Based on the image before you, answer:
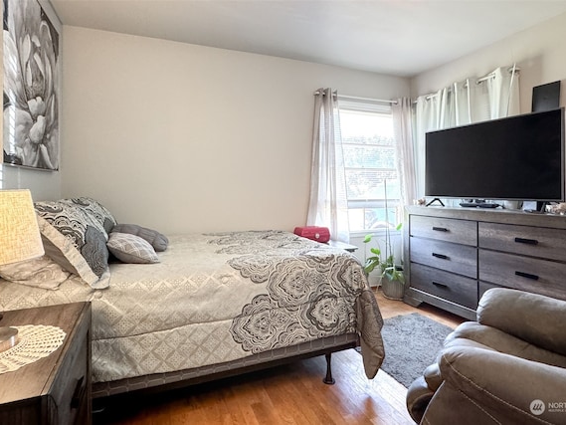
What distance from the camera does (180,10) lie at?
2514mm

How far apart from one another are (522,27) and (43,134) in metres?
3.92

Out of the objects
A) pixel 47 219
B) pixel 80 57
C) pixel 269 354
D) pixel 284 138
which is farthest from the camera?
pixel 284 138

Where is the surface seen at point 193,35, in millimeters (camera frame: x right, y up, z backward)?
(-803, 1588, -2919)

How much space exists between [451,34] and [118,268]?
327 cm

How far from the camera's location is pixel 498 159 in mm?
2707

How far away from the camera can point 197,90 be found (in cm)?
313

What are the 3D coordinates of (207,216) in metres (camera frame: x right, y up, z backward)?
(-0.74, -0.04, -3.20)

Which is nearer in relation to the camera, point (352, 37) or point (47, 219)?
point (47, 219)

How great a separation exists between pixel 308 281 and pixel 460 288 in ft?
5.51

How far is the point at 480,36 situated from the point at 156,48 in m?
2.96

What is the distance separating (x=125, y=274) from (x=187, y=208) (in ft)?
4.94

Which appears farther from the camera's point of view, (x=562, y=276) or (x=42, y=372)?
(x=562, y=276)

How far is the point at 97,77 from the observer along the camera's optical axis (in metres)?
2.83

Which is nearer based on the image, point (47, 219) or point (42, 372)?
point (42, 372)

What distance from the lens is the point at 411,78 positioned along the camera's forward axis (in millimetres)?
4023

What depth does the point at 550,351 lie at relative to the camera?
3.93 ft

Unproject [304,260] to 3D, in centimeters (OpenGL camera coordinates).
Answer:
(13, -28, -193)

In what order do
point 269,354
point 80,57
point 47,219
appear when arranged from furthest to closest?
point 80,57 > point 269,354 > point 47,219

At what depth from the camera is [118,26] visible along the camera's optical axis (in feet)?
9.05

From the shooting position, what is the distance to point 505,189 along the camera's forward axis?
2.66 m

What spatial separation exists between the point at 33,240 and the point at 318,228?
256 cm

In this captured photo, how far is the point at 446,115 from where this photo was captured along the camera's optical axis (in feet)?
11.3
